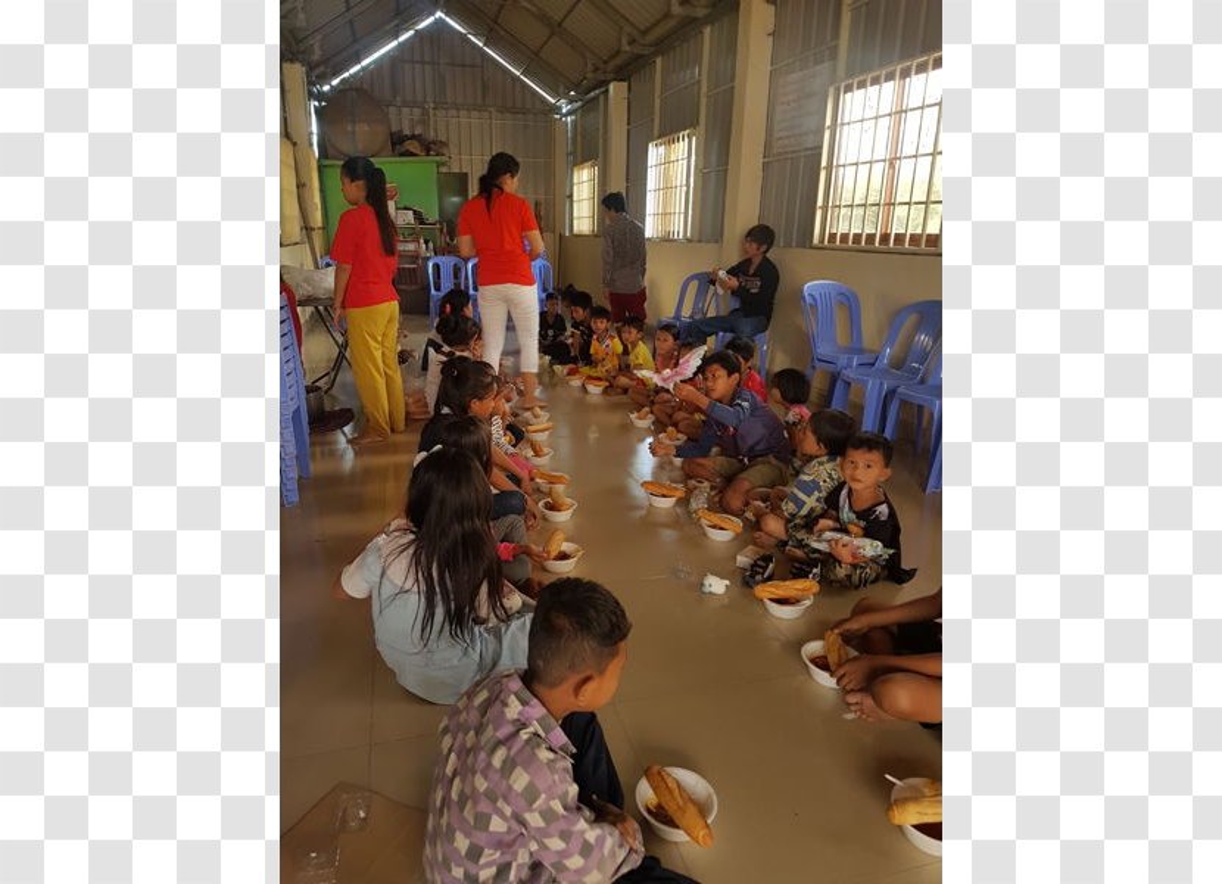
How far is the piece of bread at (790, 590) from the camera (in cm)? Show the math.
Endpoints: (753, 593), (820, 588)
Actual span ~ 22.6 cm
Span in pixels = sqrt((820 - 753)**2 + (593 - 588)**2) = 67 px
Focal length ~ 690 px
Distance = focal length * actual span / span in pixels = 690 * 22.6 / 67 = 232.7 cm
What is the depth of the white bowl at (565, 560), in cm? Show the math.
Endpoints: (551, 573), (579, 545)
Actual span ~ 14.6 cm
Span in pixels = sqrt((579 - 551)**2 + (573 - 545)**2) = 40 px
Distance = focal length * actual span / span in pixels = 690 * 14.6 / 40 = 251.8 cm
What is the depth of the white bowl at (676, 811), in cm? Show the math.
Endpoints: (636, 806), (718, 806)
Actual span ~ 18.0 cm
Span in pixels = 718 - 636 = 82 px
Distance = focal length * actual span / span in pixels = 690 * 18.0 / 82 = 151.5 cm
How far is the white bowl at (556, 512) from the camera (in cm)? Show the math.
Endpoints: (538, 505), (576, 509)
Actual span ~ 16.5 cm
Span in pixels = sqrt((576 - 538)**2 + (509 - 505)**2) = 38 px
Distance = focal length * actual span / span in pixels = 690 * 16.5 / 38 = 299.6 cm
